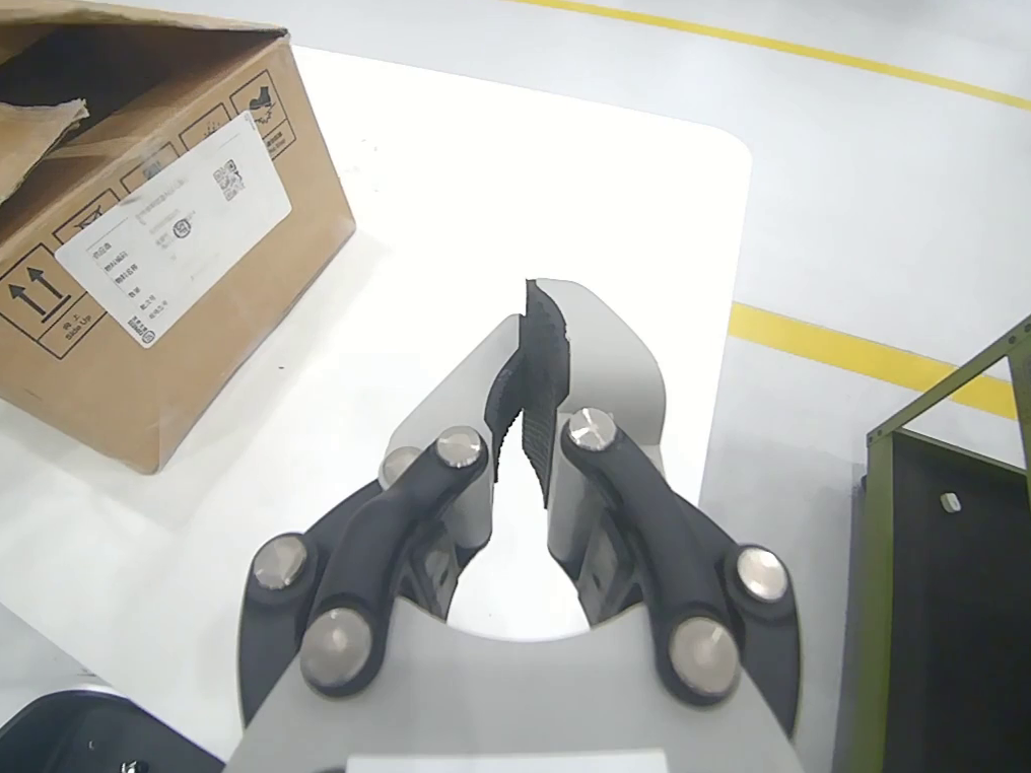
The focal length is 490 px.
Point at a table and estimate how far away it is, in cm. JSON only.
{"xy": [509, 207], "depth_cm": 44.1}
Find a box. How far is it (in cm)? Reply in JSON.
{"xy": [153, 227], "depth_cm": 25.2}
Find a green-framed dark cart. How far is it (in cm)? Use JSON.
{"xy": [974, 571], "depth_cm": 72.3}
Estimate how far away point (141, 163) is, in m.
0.23
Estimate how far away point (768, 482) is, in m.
0.93
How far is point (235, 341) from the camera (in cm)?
33.1
